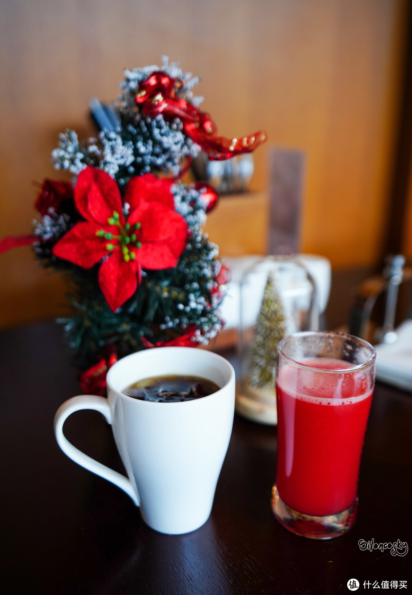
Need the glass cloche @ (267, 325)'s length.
Roughly 0.143 meters
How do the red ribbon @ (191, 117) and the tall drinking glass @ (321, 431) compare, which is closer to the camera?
The tall drinking glass
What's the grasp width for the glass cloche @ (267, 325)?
Roughly 0.067 meters
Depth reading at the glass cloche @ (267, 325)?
Roughly 0.560 meters
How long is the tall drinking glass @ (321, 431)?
Roughly 0.135 meters
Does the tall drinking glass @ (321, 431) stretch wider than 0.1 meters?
No
